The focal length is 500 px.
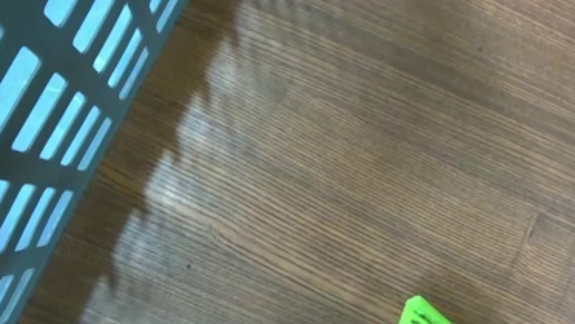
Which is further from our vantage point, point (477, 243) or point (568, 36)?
point (568, 36)

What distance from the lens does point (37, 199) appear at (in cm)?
19.9

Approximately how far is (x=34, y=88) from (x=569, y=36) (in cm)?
29.4

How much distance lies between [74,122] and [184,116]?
0.309ft

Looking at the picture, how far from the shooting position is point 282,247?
27.8 centimetres

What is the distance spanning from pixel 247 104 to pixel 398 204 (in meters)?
0.104

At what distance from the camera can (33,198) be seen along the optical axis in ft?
0.635

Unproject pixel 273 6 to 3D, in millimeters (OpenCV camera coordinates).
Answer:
(-7, -91, 302)

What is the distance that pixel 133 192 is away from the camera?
0.284 meters

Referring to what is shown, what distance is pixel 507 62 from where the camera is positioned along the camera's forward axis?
296 mm

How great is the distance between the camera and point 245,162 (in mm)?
286

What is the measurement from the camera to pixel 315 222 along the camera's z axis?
0.920ft

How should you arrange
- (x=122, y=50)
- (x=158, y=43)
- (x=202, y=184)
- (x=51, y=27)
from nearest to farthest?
(x=51, y=27)
(x=122, y=50)
(x=158, y=43)
(x=202, y=184)

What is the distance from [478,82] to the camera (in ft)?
0.964

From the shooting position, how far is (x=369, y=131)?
28.9 centimetres

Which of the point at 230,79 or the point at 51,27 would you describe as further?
the point at 230,79

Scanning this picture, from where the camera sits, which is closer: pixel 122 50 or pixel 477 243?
pixel 122 50

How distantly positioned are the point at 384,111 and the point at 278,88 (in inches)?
2.49

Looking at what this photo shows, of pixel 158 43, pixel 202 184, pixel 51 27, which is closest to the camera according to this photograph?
pixel 51 27

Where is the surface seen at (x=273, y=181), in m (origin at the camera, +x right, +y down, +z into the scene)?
(-0.007, 0.011, 0.285)

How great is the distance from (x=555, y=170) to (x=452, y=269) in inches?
3.47

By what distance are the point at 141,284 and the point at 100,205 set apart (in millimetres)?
48

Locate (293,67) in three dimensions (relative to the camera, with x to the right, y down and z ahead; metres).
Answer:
(0.004, -0.055, 0.295)
